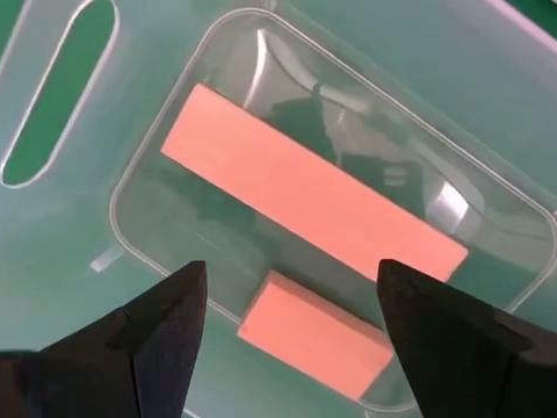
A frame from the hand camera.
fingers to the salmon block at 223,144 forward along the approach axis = 4.2 centimeters
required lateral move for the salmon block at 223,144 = left
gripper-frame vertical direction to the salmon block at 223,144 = up
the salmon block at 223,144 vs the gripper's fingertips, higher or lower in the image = higher
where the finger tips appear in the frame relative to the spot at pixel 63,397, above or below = above
